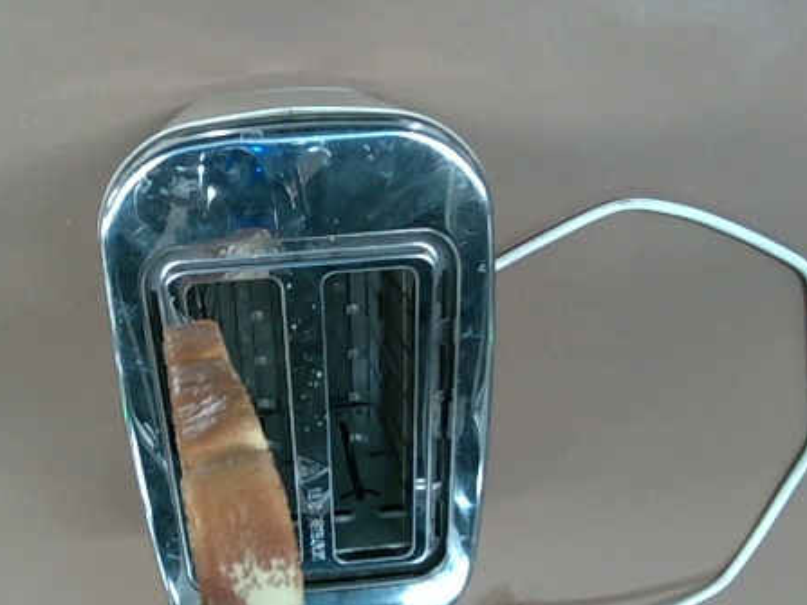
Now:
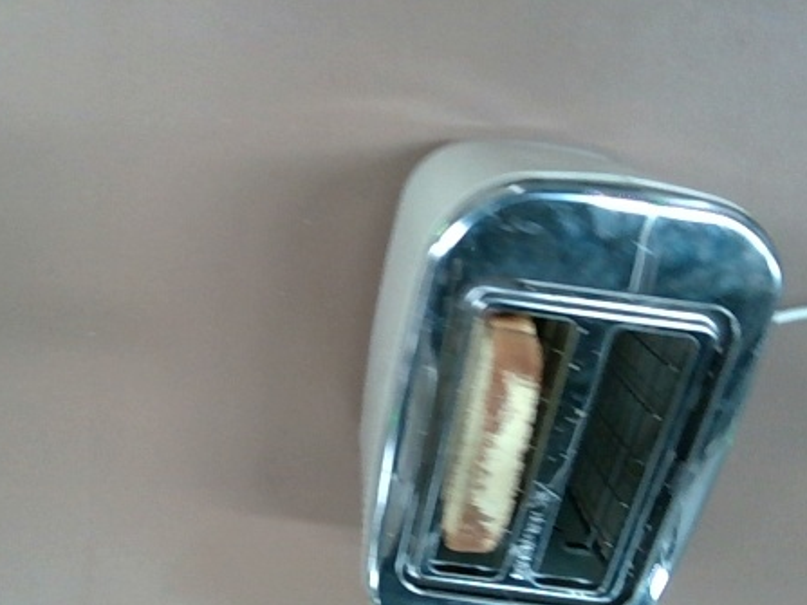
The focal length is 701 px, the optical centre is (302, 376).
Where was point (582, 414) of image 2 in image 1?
[321, 375]
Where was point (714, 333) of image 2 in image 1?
[431, 257]
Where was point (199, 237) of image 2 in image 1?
out of view
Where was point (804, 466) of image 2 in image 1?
[654, 365]
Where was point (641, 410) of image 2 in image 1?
[407, 354]
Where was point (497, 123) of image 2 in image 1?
[236, 76]
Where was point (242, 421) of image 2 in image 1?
[69, 444]
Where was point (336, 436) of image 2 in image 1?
hidden
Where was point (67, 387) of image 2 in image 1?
out of view
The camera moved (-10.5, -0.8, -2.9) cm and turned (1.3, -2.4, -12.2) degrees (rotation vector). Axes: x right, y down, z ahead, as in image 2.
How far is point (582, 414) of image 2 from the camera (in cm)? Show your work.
In image 1: (321, 375)
Lens distortion: small
Without the rotation = (321, 375) rotated by (-1.3, 2.4, 12.2) degrees = (348, 398)
Parallax in x = 348 - 582 = -234 px
Pixels from centre = 348 - 302 = 46 px
Depth = (focal length * move right - pixels from centre * move ahead) / parallax = (701 * (-10.5) - 46 * (-2.9)) / (-234) = (-7360.5 - (-133.4)) / (-234) = -7227.1 / (-234) = 30.9 cm
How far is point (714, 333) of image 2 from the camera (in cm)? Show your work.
In image 1: (431, 257)
Lens distortion: small
Without the rotation = (431, 257) rotated by (-1.3, 2.4, 12.2) degrees = (482, 305)
Parallax in x = 482 - 714 = -232 px
Pixels from centre = 482 - 302 = 180 px
Depth = (focal length * move right - pixels from centre * move ahead) / parallax = (701 * (-10.5) - 180 * (-2.9)) / (-232) = (-7360.5 - (-522)) / (-232) = -6838.5 / (-232) = 29.5 cm
